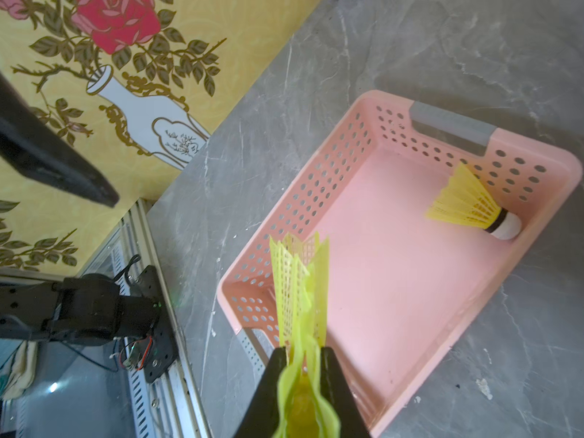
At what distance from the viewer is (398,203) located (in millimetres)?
310

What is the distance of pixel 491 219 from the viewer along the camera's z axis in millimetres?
235

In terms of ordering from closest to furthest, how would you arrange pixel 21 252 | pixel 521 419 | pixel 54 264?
pixel 521 419 < pixel 21 252 < pixel 54 264

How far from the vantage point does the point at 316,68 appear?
0.48 meters

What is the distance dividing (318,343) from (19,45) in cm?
61.6

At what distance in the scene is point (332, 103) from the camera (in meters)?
0.43

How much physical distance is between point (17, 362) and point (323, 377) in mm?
875

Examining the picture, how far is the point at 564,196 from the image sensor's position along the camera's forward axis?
0.18 m

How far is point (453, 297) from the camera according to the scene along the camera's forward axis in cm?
24.8

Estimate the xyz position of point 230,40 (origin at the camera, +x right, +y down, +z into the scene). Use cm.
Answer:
(-13.2, -35.7, 53.4)

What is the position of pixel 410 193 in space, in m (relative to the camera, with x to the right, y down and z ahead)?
(0.149, -0.030, 0.307)

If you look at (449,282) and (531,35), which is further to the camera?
(531,35)

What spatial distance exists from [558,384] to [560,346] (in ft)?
0.09

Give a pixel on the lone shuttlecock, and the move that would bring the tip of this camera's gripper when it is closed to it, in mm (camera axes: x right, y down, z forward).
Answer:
[472, 205], offset (171, -64, 139)

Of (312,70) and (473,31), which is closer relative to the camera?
(473,31)

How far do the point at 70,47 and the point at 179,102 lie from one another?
0.591ft

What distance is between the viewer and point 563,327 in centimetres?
20.5

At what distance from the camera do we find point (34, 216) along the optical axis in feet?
1.77
